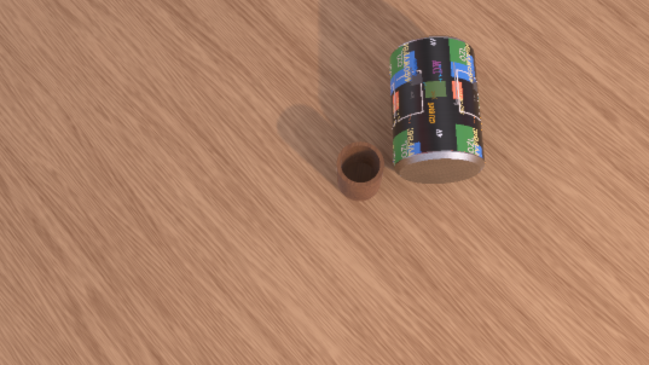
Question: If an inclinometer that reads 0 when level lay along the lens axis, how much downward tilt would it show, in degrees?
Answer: 72 degrees

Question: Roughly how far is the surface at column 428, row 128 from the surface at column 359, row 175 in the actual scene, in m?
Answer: 0.09 metres

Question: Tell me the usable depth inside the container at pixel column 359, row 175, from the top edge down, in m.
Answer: 0.04 metres

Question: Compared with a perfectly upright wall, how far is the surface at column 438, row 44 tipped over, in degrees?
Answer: 89 degrees

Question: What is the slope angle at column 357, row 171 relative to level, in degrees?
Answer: 1 degree

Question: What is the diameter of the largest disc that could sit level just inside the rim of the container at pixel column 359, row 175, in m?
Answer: 0.03 metres

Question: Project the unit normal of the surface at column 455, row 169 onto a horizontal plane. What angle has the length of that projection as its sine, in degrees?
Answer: 90 degrees

